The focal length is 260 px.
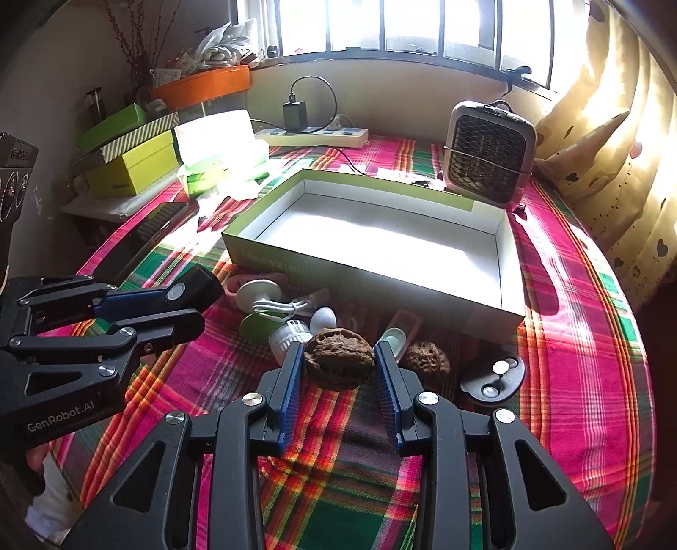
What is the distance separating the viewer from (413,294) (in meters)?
0.16

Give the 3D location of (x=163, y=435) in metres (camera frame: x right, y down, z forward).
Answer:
(-0.050, 0.044, 0.054)

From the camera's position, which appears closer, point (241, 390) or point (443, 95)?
point (241, 390)

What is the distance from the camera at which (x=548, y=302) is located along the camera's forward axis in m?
0.18

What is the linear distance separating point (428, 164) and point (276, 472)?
461 millimetres

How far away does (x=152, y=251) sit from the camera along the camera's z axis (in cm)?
25.6

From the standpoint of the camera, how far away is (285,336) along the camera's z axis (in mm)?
146

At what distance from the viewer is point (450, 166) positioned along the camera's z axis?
0.954 feet

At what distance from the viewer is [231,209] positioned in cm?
30.6

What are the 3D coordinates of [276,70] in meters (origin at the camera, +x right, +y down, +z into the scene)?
(-0.159, -0.577, 0.513)

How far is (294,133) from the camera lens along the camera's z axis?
0.47 m

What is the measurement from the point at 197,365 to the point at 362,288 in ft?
0.43

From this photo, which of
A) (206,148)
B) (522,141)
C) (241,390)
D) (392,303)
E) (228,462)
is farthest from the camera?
(206,148)

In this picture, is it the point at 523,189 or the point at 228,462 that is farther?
the point at 523,189

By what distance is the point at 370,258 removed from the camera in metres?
0.23

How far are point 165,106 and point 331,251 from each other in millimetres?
661

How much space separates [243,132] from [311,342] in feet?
1.23

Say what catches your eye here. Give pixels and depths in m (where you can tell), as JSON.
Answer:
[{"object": "black disc holder", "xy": [493, 377], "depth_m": 0.130}, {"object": "pink ring", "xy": [237, 284]}, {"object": "white cap", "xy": [290, 334], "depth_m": 0.147}, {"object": "brown walnut", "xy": [339, 366], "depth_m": 0.102}]
